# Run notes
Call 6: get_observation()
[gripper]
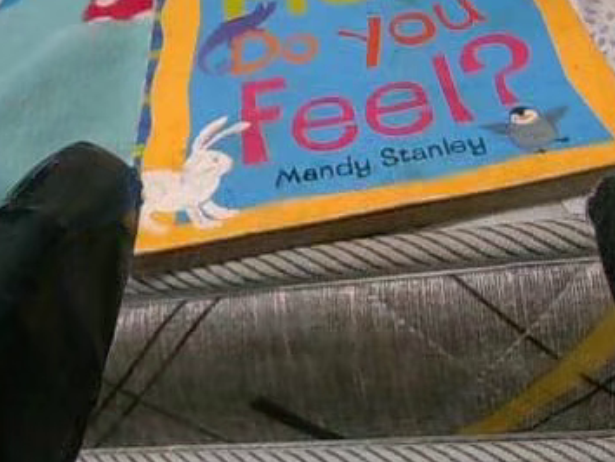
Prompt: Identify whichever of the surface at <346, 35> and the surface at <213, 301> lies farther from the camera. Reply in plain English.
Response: I think the surface at <346, 35>.

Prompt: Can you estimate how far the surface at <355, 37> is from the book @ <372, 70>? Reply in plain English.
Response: Just about 2.2 cm.

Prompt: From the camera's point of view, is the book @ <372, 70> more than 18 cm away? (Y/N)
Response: Y

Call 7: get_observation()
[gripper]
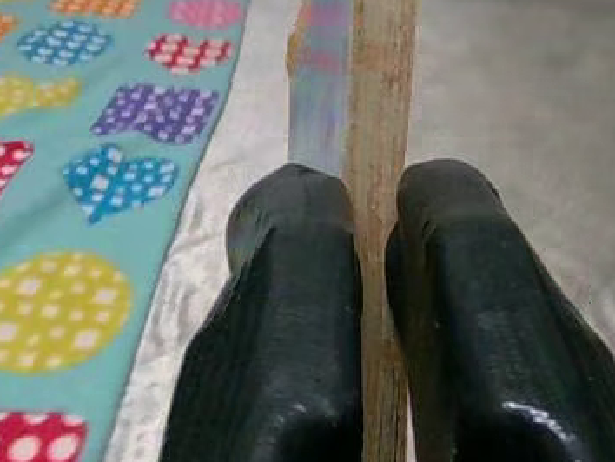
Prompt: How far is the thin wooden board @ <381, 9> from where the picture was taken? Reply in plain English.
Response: 8.9 cm, roughly.

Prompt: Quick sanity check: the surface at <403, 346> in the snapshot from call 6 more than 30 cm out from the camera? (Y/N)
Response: N

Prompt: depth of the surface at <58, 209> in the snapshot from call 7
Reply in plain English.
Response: Looks like 68.5 cm.

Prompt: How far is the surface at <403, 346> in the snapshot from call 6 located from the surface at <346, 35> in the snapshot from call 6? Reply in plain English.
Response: Best guess: 12.4 cm.

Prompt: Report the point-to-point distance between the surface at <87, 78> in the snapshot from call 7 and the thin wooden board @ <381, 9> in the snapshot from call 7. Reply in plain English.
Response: 87.0 cm

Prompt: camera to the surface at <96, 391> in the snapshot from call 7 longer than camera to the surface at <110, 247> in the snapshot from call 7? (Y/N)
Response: N

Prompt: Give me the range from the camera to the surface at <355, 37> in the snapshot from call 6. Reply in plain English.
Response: Looks like 26.5 cm.

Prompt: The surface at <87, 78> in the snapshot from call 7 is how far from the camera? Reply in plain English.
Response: Somewhere near 89.2 cm.

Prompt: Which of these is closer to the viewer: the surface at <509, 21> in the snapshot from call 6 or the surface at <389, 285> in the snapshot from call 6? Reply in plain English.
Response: It's the surface at <389, 285> in the snapshot from call 6.

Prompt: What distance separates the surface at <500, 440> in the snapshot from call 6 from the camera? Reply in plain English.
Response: 22.1 cm.

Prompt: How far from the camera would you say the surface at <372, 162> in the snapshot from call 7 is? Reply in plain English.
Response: I'd say 9.0 cm.

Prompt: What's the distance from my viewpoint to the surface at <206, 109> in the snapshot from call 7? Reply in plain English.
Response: 86.6 cm or so.

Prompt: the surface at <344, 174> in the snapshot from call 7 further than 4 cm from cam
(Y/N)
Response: Y

